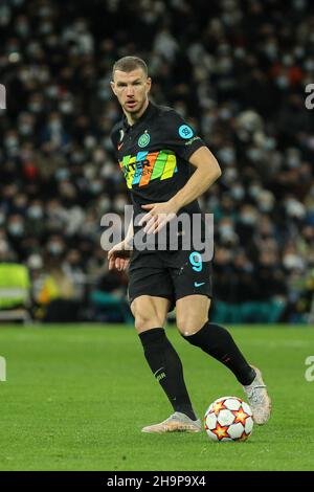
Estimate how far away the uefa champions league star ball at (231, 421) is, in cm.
1544.5
